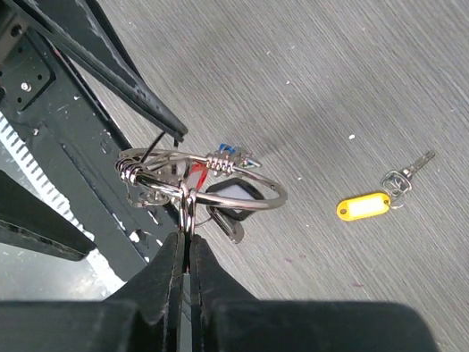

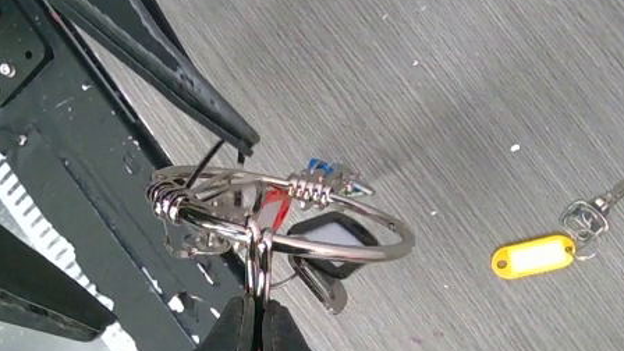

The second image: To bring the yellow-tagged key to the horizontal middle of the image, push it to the left.
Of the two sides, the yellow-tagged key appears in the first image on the right.
